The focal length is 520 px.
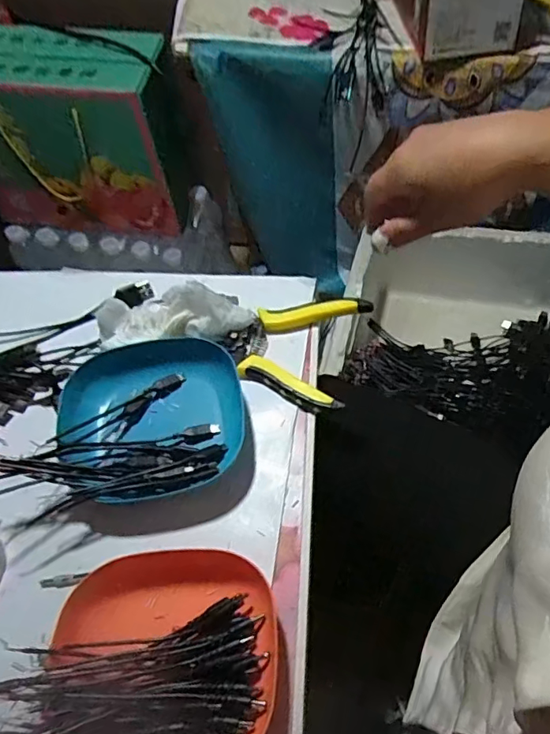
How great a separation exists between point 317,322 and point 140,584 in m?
0.27

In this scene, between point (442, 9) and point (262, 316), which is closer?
point (262, 316)

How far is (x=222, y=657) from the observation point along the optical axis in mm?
319

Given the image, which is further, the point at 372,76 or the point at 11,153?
the point at 11,153

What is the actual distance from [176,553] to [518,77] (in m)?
0.73

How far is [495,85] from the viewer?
0.73 m

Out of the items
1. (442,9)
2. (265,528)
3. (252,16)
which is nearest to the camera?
(265,528)

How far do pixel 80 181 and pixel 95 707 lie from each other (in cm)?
83.5

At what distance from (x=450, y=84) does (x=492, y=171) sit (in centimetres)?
45.9

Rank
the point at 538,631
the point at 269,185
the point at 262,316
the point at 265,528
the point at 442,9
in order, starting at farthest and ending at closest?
1. the point at 269,185
2. the point at 442,9
3. the point at 262,316
4. the point at 265,528
5. the point at 538,631

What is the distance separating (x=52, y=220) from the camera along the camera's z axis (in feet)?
3.44

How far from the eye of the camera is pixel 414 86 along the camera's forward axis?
0.74m

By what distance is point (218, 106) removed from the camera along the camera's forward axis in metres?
0.82

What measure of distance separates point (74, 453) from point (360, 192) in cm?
65.0

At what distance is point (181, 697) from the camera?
30.6cm

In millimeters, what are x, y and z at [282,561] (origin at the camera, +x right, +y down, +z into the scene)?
(6, 144, 367)

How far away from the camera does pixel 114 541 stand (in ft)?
1.29

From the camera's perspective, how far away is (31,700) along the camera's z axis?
0.993 ft

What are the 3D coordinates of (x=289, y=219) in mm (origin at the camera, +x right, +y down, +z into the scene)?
(35, -235, 953)

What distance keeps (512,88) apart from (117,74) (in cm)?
54.0

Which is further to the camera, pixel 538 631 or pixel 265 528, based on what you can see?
pixel 265 528

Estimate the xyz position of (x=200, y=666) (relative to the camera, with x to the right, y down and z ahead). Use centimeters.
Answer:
(-4.8, 19.4, 31.7)

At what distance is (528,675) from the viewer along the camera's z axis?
0.18m
